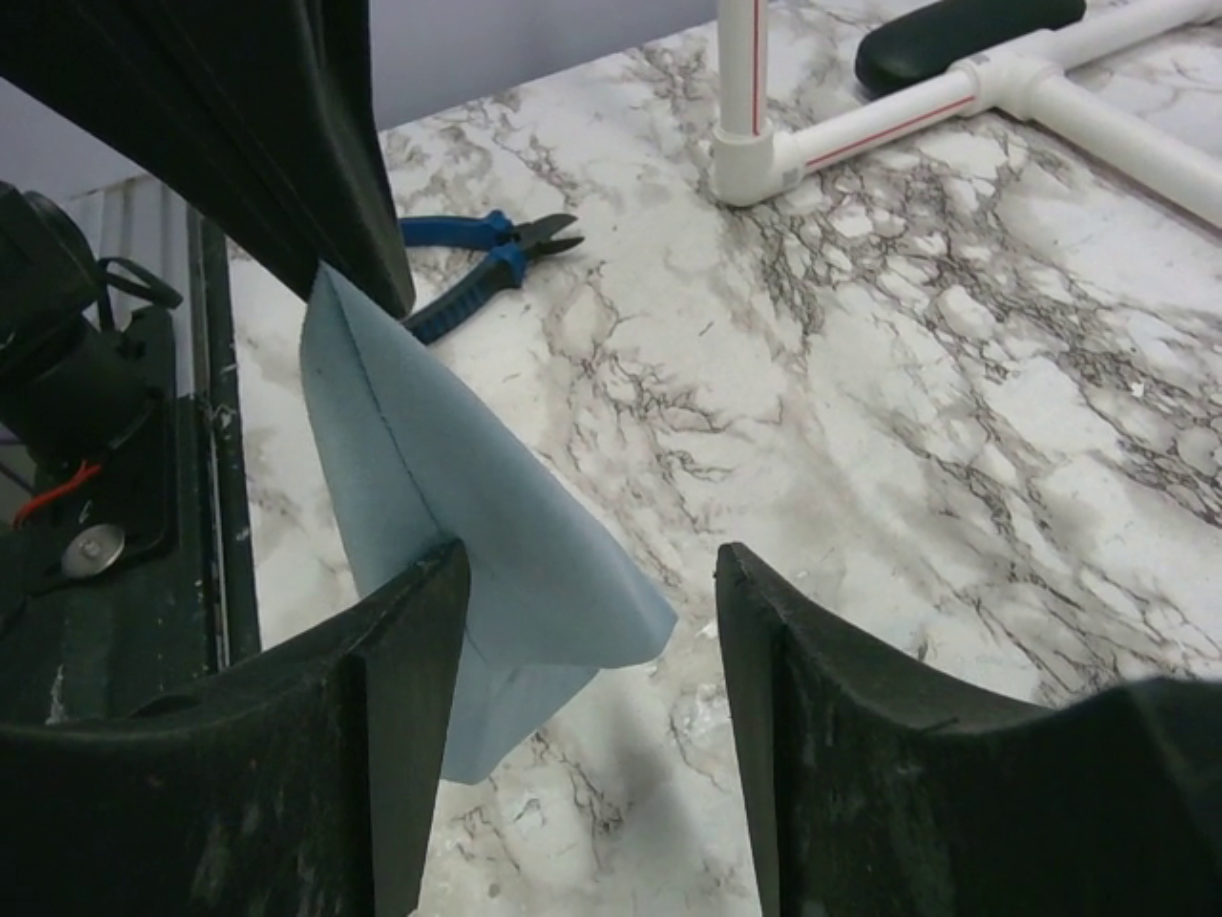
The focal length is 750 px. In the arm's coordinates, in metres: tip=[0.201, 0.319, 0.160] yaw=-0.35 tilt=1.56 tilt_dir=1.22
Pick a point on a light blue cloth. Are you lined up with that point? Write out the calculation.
Light blue cloth: pixel (422, 463)
Where the gripper would land, going straight down: (592, 577)
Error right in the image ≈ -0.023 m
Error up in the image ≈ 0.001 m
Image right, in the arm's axes = (cos(yaw), sin(yaw)) = (cos(-0.35), sin(-0.35)) = (0.939, -0.343)
Image up, in the arm's axes = (-sin(yaw), cos(yaw)) = (0.343, 0.939)
Move = error right × image right + error up × image up = -0.023 × (0.939, -0.343) + 0.001 × (0.343, 0.939) = (-0.021, 0.009) m
New position = tip + move = (0.201, 0.319) + (-0.021, 0.009) = (0.180, 0.328) m
Distance to move = √((-0.021)² + 0.009²) = 0.023 m
Lined up (within 0.02 m)? 0.023 ≥ 0.02, so no
